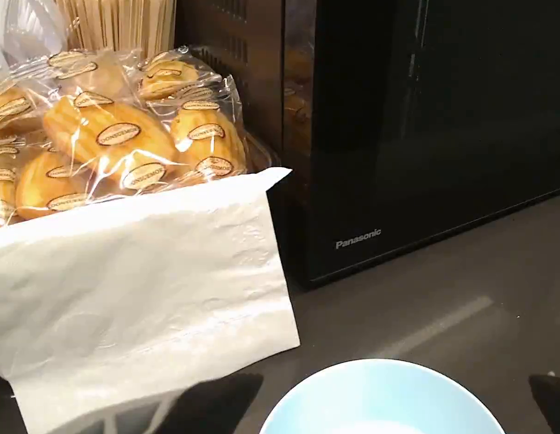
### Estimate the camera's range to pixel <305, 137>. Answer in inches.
About 10.6 in.

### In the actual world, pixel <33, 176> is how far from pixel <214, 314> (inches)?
About 5.1 in.

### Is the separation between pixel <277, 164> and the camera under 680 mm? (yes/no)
Yes.

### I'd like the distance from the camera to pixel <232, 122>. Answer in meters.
About 0.325 m.

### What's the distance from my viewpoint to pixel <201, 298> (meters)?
About 0.261 m.

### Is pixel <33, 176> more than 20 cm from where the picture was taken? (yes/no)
Yes.

